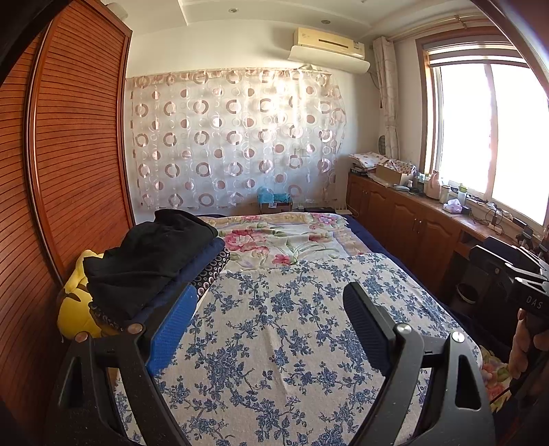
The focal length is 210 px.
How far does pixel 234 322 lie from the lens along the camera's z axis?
0.362 m

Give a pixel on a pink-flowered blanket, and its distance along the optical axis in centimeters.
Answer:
[285, 237], 126.2 centimeters

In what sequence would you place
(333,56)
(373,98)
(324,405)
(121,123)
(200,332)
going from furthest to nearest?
(373,98) > (333,56) > (121,123) > (200,332) > (324,405)

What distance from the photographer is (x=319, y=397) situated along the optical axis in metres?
0.225

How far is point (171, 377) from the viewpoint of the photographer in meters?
0.239

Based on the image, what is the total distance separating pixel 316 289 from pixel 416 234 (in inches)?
54.90

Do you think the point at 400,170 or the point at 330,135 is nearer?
the point at 400,170

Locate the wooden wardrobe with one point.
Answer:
(69, 165)

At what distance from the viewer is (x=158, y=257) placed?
32.8 centimetres

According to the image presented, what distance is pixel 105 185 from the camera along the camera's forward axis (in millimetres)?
793

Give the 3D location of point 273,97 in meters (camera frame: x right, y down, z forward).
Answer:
(0.036, -1.313, 1.803)

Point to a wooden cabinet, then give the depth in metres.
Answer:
(405, 220), 1.483 metres

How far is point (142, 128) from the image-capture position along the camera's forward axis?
1.667 meters

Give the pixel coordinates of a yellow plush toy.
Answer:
(74, 309)

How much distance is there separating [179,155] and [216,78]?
2.850ft

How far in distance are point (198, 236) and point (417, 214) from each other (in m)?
1.597

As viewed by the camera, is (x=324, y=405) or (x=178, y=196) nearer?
(x=324, y=405)

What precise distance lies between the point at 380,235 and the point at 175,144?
2183mm

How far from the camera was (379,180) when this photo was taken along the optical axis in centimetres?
178.5

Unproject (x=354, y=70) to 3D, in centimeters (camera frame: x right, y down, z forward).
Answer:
(93.1, -175.5, 169.0)

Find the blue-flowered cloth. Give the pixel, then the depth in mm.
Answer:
(281,343), 322 mm

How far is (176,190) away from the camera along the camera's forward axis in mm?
1999
